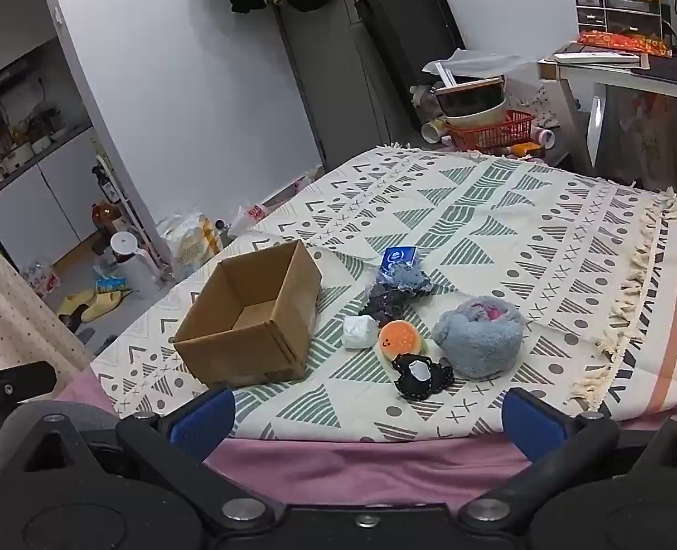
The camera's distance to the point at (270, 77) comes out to 178 centimetres.
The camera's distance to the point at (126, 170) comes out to 147 centimetres.
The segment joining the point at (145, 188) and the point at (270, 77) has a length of 77 centimetres.
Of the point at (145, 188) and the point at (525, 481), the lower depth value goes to the point at (525, 481).
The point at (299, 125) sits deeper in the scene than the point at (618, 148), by 105 centimetres.
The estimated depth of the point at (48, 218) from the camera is 223 centimetres.
